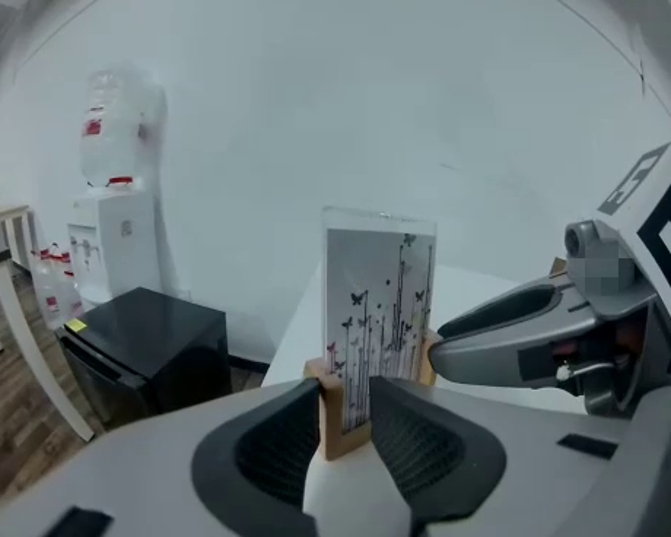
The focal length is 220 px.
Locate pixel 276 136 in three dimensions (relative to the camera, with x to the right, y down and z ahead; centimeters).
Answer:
(-20.9, -46.3, 69.6)

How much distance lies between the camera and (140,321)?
55.1 cm

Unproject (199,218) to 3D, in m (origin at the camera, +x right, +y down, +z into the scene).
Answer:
(-0.563, -0.208, 0.822)

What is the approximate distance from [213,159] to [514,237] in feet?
4.008

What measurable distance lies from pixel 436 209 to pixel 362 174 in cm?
29.5

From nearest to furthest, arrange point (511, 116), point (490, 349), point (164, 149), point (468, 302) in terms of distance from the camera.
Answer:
1. point (490, 349)
2. point (468, 302)
3. point (511, 116)
4. point (164, 149)

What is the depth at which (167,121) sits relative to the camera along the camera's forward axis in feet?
2.251

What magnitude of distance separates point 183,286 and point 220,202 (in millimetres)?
470

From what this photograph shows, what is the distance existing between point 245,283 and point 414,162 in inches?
32.07

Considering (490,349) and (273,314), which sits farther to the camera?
(273,314)

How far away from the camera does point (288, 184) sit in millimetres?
753

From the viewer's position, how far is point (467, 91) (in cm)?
57.7

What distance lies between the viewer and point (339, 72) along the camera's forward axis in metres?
0.602

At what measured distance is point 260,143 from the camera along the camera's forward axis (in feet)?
2.324

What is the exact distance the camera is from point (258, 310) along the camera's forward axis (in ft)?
3.116

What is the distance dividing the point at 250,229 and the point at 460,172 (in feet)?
2.654

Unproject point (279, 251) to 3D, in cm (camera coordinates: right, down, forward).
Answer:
(-21.9, -6.6, 84.6)

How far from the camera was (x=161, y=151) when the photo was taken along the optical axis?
730mm

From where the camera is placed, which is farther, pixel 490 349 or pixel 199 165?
pixel 199 165

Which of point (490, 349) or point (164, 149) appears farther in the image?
point (164, 149)

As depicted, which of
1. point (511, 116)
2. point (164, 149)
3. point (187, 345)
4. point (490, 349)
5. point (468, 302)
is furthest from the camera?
point (164, 149)

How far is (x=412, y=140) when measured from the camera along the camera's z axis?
2.179 ft

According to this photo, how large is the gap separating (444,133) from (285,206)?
62.1cm
